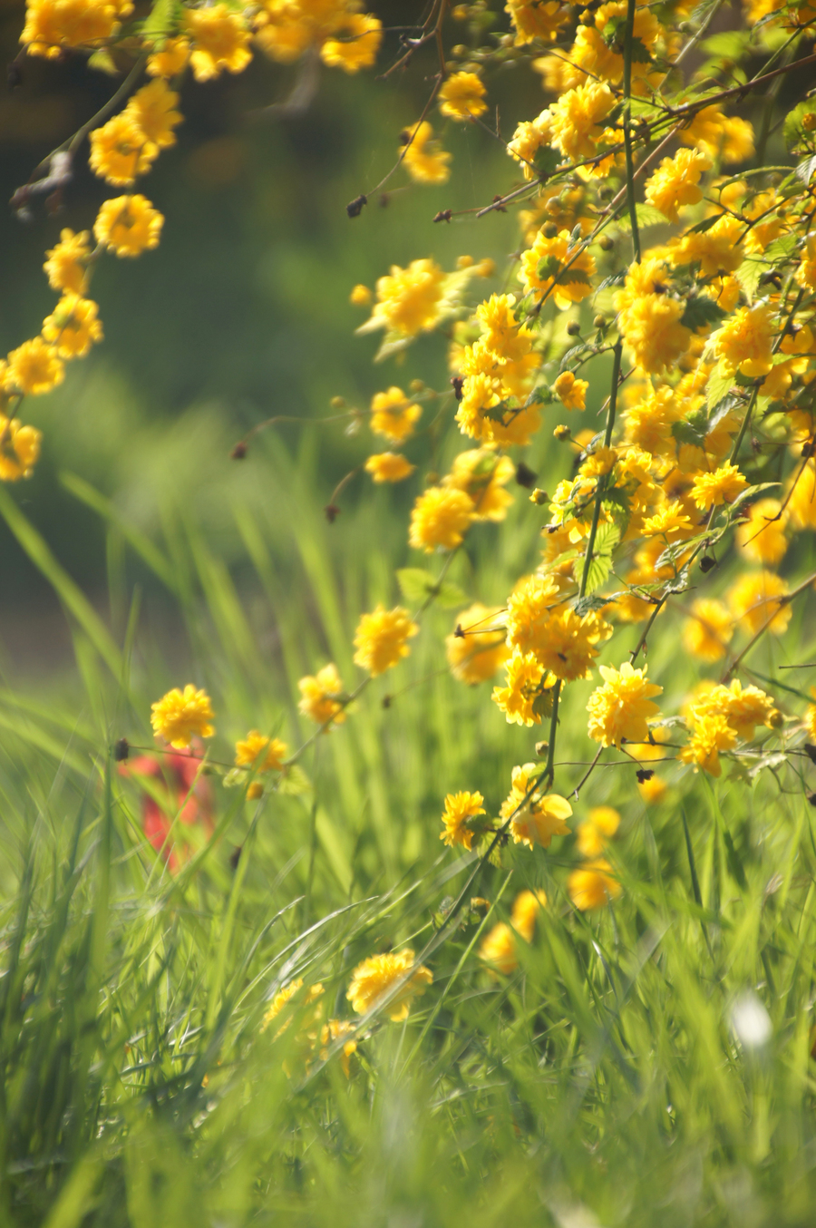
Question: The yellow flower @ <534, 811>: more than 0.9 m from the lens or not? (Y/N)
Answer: N.

